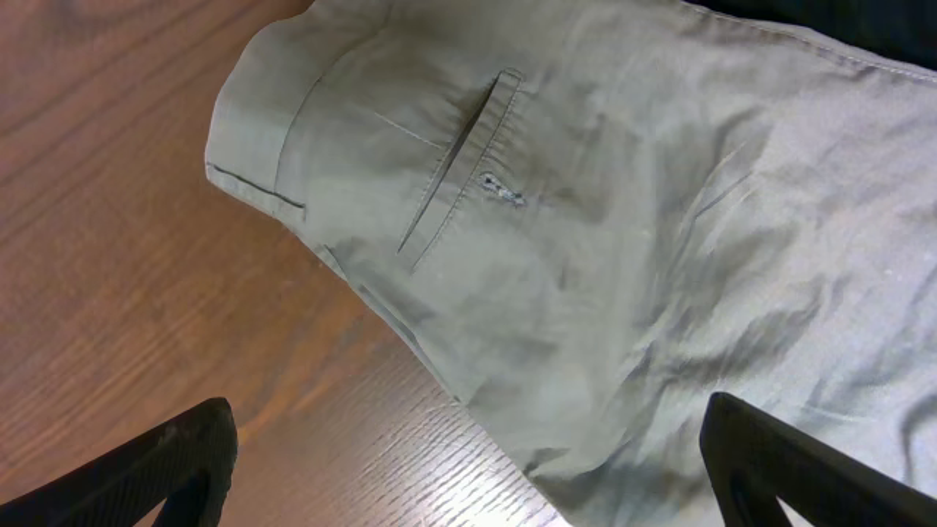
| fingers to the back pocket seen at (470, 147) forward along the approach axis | 147mm |
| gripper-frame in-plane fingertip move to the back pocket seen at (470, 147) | 2mm to the right / 29mm up |
